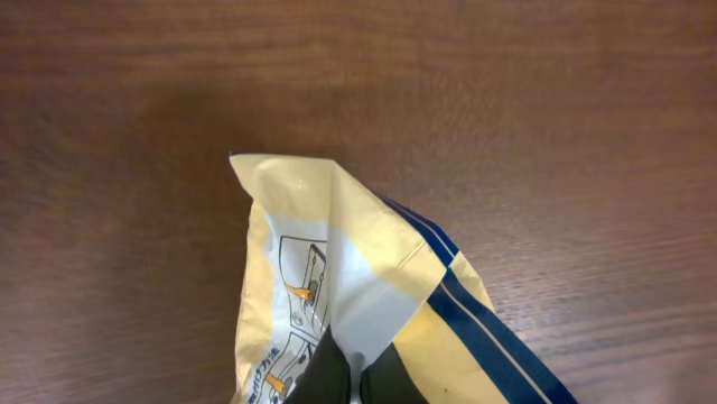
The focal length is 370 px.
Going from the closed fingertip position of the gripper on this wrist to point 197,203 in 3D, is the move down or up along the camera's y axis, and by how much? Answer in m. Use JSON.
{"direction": "up", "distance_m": 0.033}

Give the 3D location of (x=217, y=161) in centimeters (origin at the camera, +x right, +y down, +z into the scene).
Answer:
(-6.1, -1.8, 15.4)

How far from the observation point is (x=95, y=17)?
142mm

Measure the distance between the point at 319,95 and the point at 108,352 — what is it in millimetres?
139

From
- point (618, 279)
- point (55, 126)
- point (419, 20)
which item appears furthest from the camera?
point (618, 279)

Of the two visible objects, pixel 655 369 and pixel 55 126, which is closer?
pixel 55 126

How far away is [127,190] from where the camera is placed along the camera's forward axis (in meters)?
0.15

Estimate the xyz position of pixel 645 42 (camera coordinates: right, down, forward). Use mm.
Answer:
(164, -92, 207)

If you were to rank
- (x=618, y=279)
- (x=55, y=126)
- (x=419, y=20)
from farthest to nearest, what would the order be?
(x=618, y=279) > (x=419, y=20) > (x=55, y=126)

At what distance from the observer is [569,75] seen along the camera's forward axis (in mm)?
195

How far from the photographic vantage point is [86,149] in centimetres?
14.3

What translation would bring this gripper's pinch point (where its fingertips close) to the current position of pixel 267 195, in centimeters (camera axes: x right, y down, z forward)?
(-3.5, -3.6, 4.5)

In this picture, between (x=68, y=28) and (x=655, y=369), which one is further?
(x=655, y=369)

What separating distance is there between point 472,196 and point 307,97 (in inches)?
3.68

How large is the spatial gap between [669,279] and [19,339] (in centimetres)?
32.5

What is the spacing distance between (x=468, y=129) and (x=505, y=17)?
2.44 inches

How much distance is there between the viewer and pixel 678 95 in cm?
21.3

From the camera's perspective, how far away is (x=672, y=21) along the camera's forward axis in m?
0.21

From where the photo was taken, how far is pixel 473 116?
182 millimetres

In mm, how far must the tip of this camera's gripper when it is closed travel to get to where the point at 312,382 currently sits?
34

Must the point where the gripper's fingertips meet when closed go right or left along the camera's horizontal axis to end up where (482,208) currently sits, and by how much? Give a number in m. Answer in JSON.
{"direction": "right", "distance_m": 0.063}

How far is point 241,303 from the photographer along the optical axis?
146mm

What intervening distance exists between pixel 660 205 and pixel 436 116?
15.1 centimetres

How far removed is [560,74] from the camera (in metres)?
0.19

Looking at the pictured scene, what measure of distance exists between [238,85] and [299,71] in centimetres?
2.7

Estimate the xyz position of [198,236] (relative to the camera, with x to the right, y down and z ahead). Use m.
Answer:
(-0.068, 0.014, 0.153)

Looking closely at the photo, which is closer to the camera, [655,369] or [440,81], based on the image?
[440,81]
